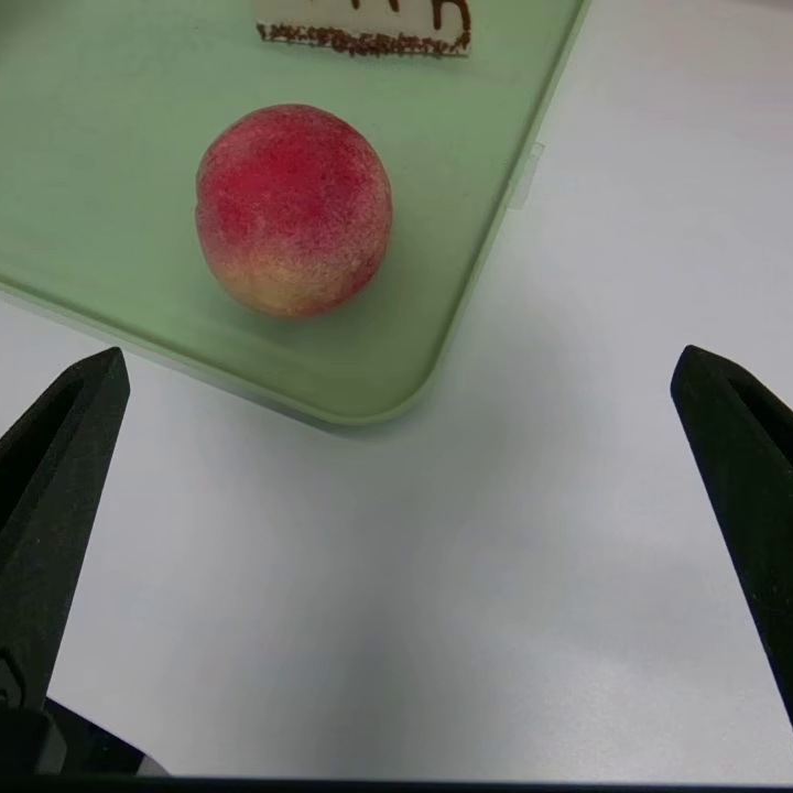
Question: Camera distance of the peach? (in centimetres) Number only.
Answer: 23.3

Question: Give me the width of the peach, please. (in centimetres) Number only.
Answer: 6.8

